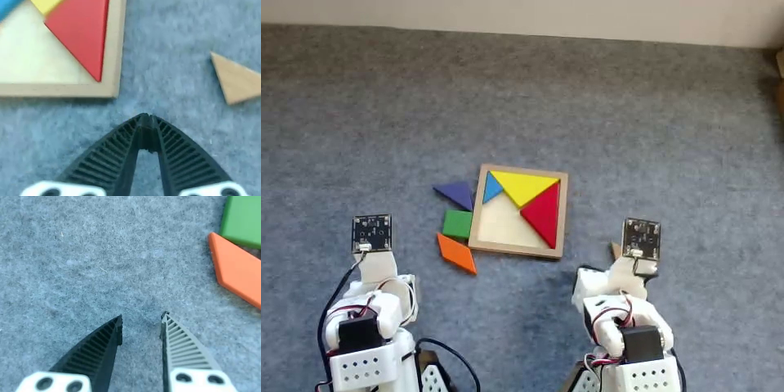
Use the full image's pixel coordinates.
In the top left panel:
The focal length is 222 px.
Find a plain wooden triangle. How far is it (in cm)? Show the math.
Location: (243, 81)
Endpoints: (233, 104), (249, 68)
Size in the image = sqrt((249 - 233)^2 + (104 - 68)^2) = 39 px
Physical size: about 2.2 cm
Distance from the camera = focal length * physical size / size in the image = 222 * 2.2 / 39 = 12.5 cm
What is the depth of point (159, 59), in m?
0.15
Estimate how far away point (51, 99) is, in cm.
15.8
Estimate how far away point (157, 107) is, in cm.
14.2
